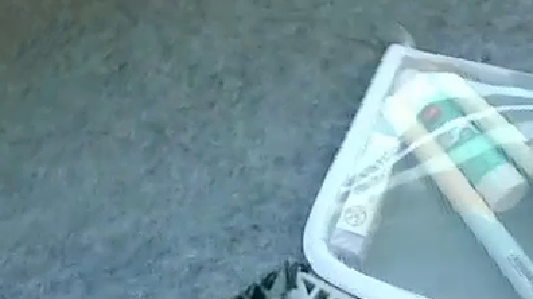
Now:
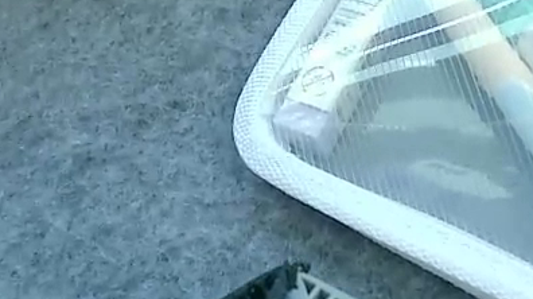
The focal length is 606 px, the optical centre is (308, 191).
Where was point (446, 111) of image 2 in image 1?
[435, 227]
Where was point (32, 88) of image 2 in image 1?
[151, 216]
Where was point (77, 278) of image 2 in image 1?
out of view
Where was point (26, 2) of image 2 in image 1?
[136, 153]
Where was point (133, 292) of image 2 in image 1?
out of view
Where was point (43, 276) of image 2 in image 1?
out of view
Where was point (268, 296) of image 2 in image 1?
on the gripper
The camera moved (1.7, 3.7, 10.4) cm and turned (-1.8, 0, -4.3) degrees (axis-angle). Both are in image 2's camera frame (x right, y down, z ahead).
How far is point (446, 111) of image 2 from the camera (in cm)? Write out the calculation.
In image 1: (435, 227)
Lens distortion: small
Without the rotation = (435, 227) rotated by (1.8, 0, 4.3) degrees = (432, 217)
Parallax in y = 217 - 111 = 106 px
Pixels from centre = 217 - 191 = 26 px
Depth = (focal length * move down - pixels from centre * move ahead) / parallax = (606 * 3.7 - 26 * 10.4) / 106 = (2242.2 - 270.4) / 106 = 1971.8 / 106 = 18.6 cm
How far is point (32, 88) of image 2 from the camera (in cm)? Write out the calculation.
In image 1: (151, 216)
Lens distortion: small
Without the rotation = (151, 216) rotated by (1.8, 0, 4.3) degrees = (150, 185)
Parallax in x = 150 - 32 = 118 px
Pixels from centre = 150 - 308 = -158 px
Depth = (focal length * move right - pixels from centre * move ahead) / parallax = (606 * 1.7 - (-158) * 10.4) / 118 = (1030.2 - (-1643.2)) / 118 = 2673.4 / 118 = 22.7 cm
